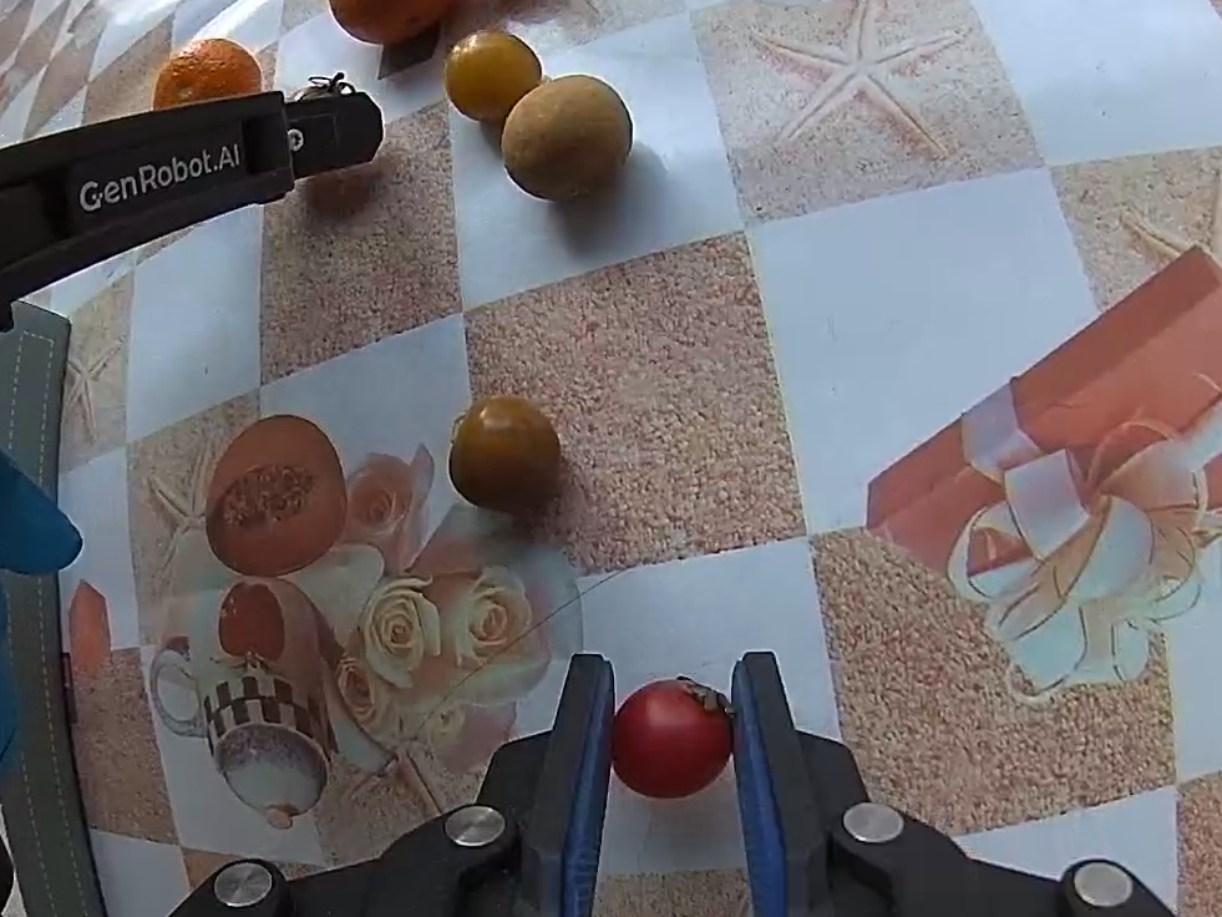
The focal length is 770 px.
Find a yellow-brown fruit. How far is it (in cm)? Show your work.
Location: (507, 454)
Opposite edges: (494, 513), (523, 397)
Apparent span = √((523 − 494)² + (513 − 397)²) = 120 px
Actual span ≈ 2.3 cm
Distance from the camera = focal length × actual span / apparent span = 770 × 2.3 / 120 = 14.8 cm
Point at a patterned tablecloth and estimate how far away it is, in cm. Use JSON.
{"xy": [937, 136], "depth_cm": 14.0}
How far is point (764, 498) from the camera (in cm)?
14.4
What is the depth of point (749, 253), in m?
0.15
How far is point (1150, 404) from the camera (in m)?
0.12
